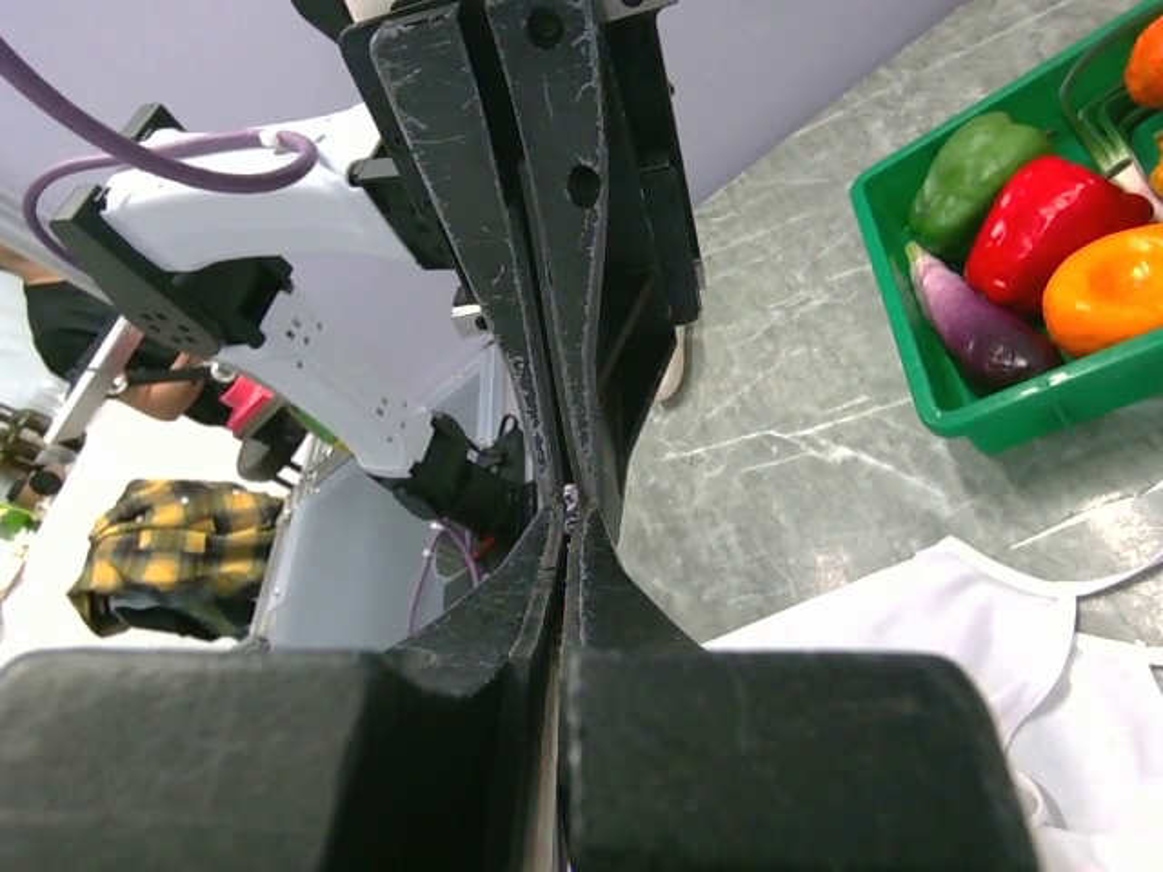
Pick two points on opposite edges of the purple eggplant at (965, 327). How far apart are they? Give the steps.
Physical size ≈ 3.7 cm
Edge pixels: (949, 351), (985, 301)
Apparent size = sqrt((985 - 949)^2 + (351 - 301)^2) = 62 px
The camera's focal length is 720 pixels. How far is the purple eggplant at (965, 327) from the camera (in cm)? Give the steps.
Distance = focal length * physical size / apparent size = 720 * 3.7 / 62 = 43.0 cm
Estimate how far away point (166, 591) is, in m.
1.359
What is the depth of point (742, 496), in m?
0.543
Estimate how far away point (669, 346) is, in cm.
20.8
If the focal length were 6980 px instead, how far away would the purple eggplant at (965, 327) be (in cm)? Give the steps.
Distance = focal length * physical size / apparent size = 6980 * 3.7 / 62 = 416.5 cm
